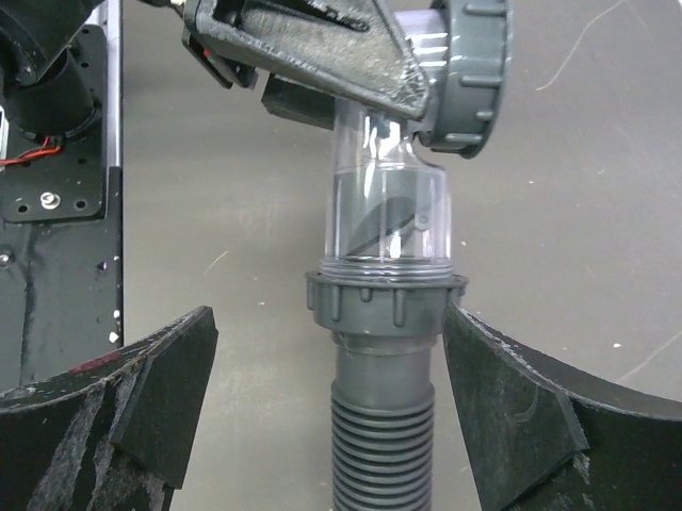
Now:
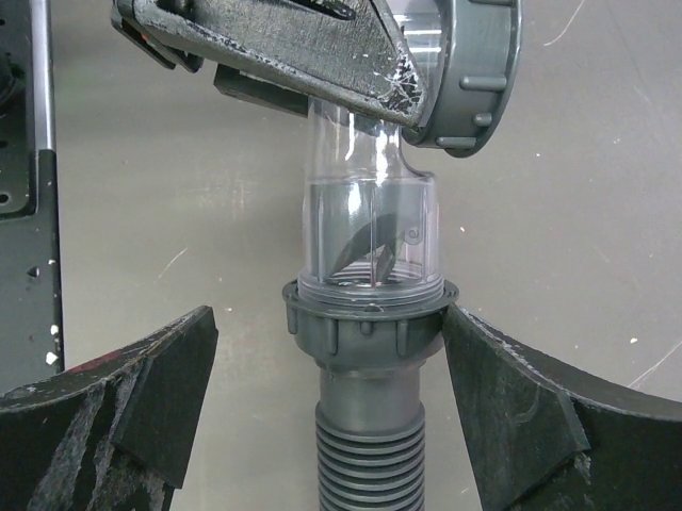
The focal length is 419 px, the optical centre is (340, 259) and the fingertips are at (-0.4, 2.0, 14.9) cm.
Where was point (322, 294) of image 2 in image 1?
[338, 269]
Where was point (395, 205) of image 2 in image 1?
[405, 189]
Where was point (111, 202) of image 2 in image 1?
[166, 211]
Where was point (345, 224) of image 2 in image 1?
[360, 206]
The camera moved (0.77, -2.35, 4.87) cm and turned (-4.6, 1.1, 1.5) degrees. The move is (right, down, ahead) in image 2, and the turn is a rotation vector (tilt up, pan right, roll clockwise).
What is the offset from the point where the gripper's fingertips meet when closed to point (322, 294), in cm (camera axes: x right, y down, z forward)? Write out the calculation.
In image 1: (338, 269)
Lens distortion: small
Corrected for the turn = (338, 269) rotated by (4.6, -1.1, -1.5) degrees = (330, 235)
Disparity in y = 235 - 294 = -59 px
Pixels from centre = 235 - 259 = -24 px
Depth = (focal length * move down - pixels from centre * move ahead) / disparity = (419 * (-2.35) - (-24) * 4.87) / (-59) = (-984.65 - (-116.88)) / (-59) = -867.77 / (-59) = 14.7 cm
Right of the camera = (x - centre x) * depth / focal length = (322 - 340) * 14.7 / 419 = -0.6 cm
Down from the camera = (y - centre y) * depth / focal length = (294 - 259) * 14.7 / 419 = 1.2 cm
From the fingertips = (right, down, depth) - fingertips = (-0.6, 1.2, 14.7) - (-0.4, 2.0, 14.9) = (-0.2, -0.8, -0.2) cm
Is that point where the fingertips would close? yes
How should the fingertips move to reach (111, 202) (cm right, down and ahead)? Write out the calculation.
In image 1: (166, 211)
Lens distortion: small
Corrected for the turn = (166, 211) rotated by (4.6, -1.1, -1.5) degrees = (153, 181)
Disparity in x = 153 - 111 = 42 px
Pixels from centre = 153 - 340 = -187 px
Depth = (focal length * move right - pixels from centre * move ahead) / disparity = (419 * 0.77 - (-187) * 4.87) / 42 = (322.63 - (-910.69)) / 42 = 1233.32 / 42 = 29.4 cm
Right of the camera ~ -16.3 cm
Down from the camera ~ -4.0 cm
From the fingertips = (right, down, depth) - fingertips = (-16.3, -4.0, 29.4) - (-0.4, 2.0, 14.9) = (-15.9, -6.0, 14.5) cm
Is that point where the fingertips would close? no
